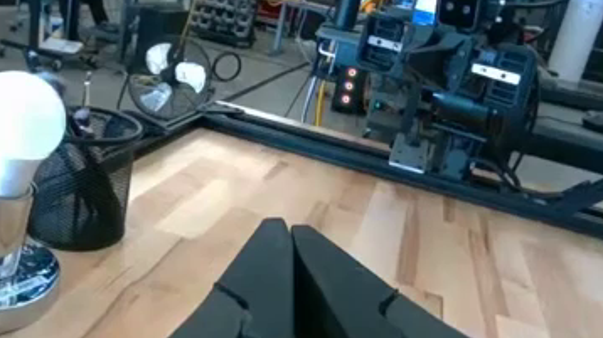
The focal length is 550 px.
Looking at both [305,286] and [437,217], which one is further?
[437,217]

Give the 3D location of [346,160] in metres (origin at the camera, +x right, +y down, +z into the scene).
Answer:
(0.045, -0.009, 0.589)

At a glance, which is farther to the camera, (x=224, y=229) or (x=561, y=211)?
(x=561, y=211)

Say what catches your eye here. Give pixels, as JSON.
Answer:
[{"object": "ball", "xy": [12, 128]}, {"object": "cup", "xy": [88, 185]}]

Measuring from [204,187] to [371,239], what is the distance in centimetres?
14.8

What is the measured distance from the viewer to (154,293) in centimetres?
33.6

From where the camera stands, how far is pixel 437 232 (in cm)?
49.5

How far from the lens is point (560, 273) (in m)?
0.48

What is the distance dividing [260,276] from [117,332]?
25.3cm

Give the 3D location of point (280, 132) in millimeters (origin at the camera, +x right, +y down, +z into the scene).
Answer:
(-25, -42, 614)

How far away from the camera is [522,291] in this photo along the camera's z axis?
1.444ft

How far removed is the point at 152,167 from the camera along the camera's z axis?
480 mm

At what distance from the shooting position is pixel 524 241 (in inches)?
20.39

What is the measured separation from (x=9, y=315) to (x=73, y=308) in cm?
3.6

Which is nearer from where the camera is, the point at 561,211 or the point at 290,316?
the point at 290,316

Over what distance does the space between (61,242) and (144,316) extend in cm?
8.3

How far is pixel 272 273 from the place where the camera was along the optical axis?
0.08m

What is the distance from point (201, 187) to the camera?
47.0cm
